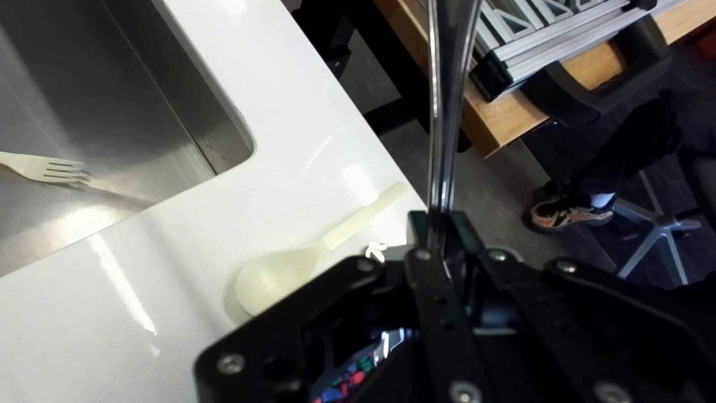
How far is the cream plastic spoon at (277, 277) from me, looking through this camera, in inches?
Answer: Depth: 9.7 inches.
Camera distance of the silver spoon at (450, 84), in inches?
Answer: Roughly 5.5 inches from the viewpoint.
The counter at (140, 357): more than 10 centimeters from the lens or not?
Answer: yes
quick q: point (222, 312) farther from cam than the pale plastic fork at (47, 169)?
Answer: no
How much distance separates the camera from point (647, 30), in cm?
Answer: 51.3 centimeters.
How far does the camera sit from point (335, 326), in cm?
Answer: Somewhere near 10.5 centimeters.
